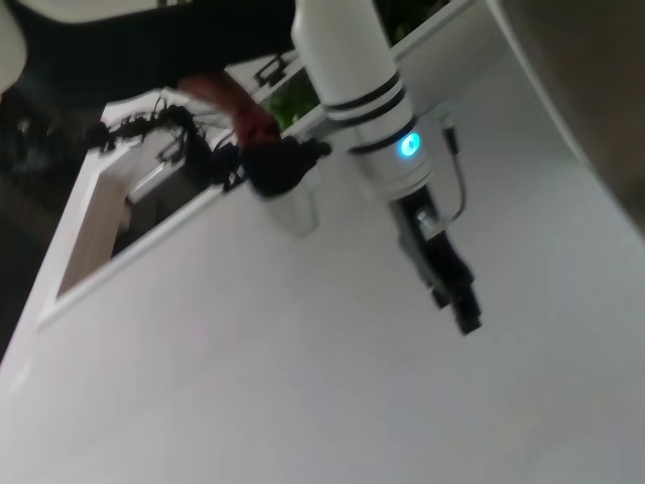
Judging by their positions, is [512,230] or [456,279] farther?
[512,230]

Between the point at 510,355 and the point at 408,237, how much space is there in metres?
0.222

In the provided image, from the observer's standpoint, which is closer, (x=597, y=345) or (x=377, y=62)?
(x=377, y=62)

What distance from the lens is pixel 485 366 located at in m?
0.692

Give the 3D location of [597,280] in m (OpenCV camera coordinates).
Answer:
(0.305, 0.039, 0.673)

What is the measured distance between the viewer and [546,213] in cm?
78.2

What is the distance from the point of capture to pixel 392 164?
0.498 meters

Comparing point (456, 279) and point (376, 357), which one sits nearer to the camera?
point (456, 279)

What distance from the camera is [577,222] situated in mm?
742

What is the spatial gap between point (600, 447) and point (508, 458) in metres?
0.086

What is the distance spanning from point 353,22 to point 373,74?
39 millimetres

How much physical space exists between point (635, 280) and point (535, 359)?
0.427 ft

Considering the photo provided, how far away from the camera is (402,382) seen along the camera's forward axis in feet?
2.477

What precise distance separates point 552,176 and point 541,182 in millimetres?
15

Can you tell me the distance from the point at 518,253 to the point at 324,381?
310mm

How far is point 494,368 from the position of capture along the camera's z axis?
0.683m

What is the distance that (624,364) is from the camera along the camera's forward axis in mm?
595

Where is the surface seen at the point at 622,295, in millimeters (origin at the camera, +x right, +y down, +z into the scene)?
(317, 53, 641)

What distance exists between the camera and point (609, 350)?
613 millimetres

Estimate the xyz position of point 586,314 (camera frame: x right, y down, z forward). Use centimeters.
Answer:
(28.5, 7.3, 65.4)

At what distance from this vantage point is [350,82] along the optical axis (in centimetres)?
45.6
